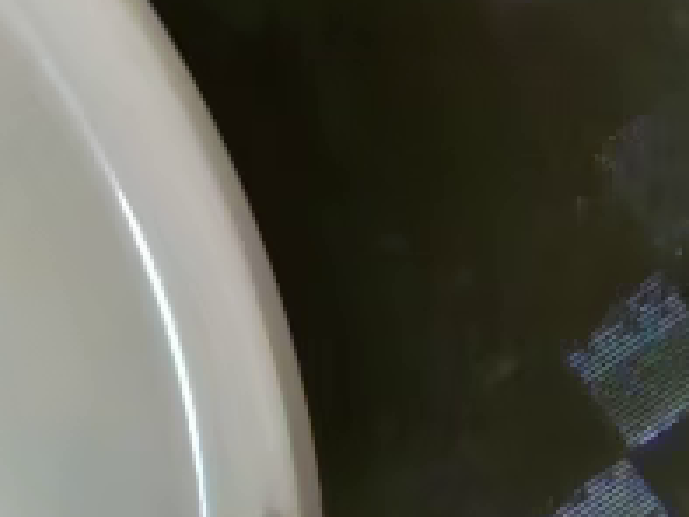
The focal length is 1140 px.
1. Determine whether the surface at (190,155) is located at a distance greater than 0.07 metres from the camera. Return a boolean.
true
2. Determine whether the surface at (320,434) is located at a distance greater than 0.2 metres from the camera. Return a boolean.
false
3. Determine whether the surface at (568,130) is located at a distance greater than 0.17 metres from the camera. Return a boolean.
false
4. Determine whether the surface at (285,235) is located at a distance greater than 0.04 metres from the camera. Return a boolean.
true
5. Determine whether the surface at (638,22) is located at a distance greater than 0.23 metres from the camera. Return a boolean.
false
